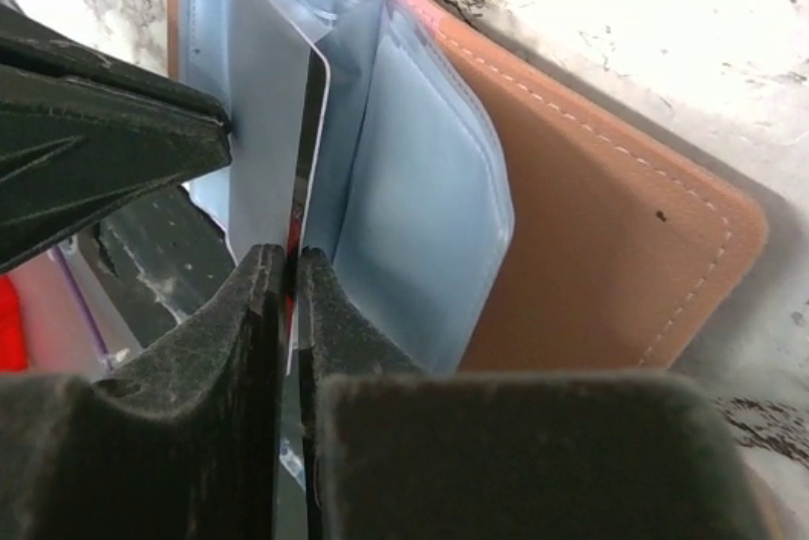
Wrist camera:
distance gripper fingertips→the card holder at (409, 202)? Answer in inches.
1.3 in.
